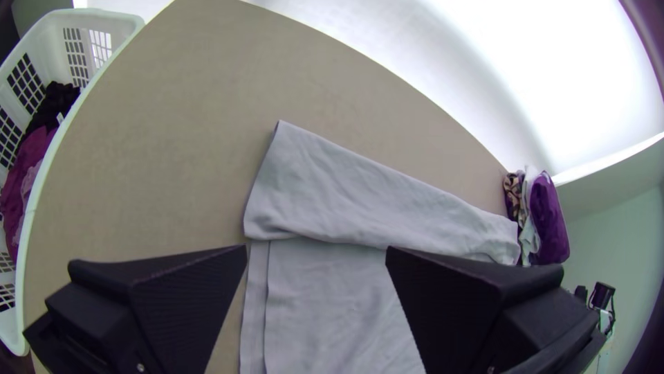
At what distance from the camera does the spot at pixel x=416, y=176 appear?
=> 0.361 meters
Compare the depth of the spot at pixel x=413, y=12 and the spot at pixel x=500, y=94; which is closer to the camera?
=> the spot at pixel x=413, y=12
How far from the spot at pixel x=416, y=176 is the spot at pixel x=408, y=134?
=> 0.076 meters
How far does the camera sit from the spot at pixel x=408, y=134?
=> 0.382 meters
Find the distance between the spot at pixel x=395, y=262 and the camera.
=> 0.097 meters
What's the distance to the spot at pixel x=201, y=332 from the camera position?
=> 0.065 meters
